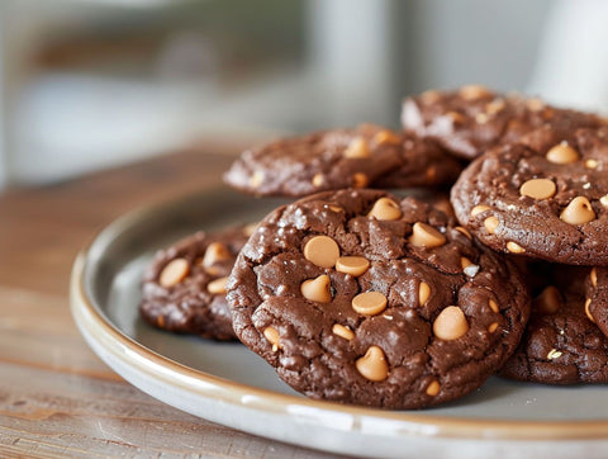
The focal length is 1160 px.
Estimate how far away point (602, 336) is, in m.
0.32
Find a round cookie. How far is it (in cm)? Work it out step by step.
Location: (375, 301)
Edge pixels: (231, 275), (522, 329)
Apparent size = √((522 - 231)² + (329 - 275)²) = 296 px
Physical size ≈ 7.9 cm
Depth = focal length · physical size / apparent size = 1160 · 7.9 / 296 = 31.0 cm
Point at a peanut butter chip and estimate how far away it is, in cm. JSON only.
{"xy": [322, 251], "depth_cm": 32.1}
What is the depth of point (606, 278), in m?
0.32
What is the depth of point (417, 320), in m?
0.30
